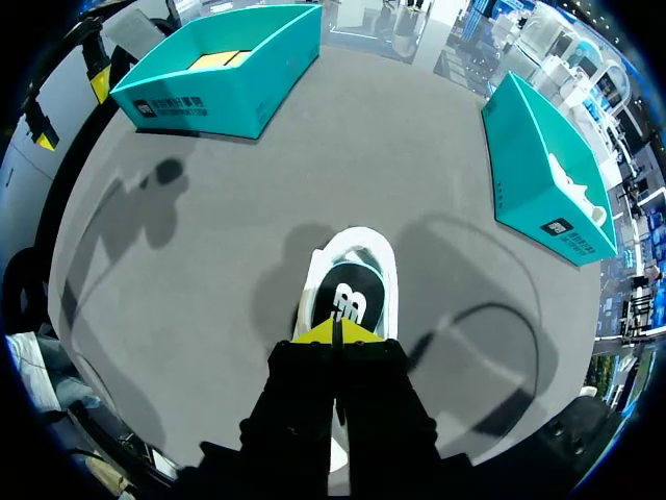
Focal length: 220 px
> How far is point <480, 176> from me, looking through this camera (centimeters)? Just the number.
32.0
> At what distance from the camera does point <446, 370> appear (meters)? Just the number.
0.237
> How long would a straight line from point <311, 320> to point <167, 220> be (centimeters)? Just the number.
27.4
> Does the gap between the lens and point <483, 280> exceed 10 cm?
Yep.
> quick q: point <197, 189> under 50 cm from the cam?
Yep.
